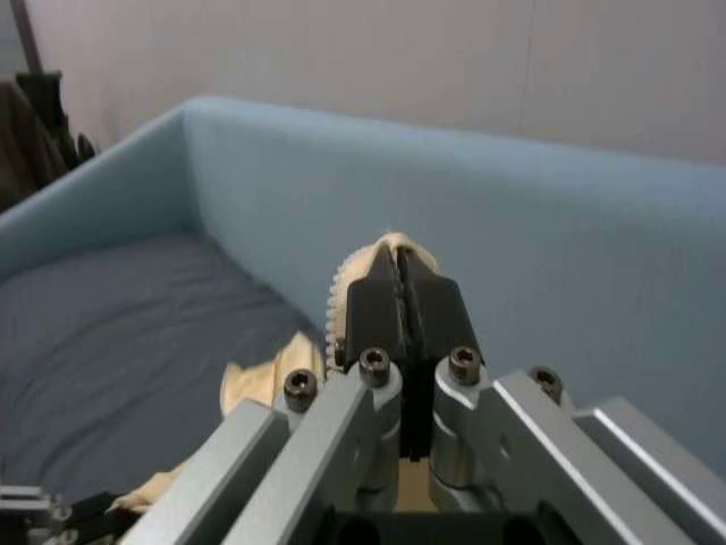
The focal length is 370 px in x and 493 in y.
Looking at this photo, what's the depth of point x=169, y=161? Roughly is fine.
132 centimetres, roughly.

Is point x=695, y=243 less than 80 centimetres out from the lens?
yep

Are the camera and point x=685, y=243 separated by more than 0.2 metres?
yep

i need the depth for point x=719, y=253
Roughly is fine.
Around 38 centimetres.

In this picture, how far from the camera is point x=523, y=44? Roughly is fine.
Roughly 59 centimetres from the viewpoint.

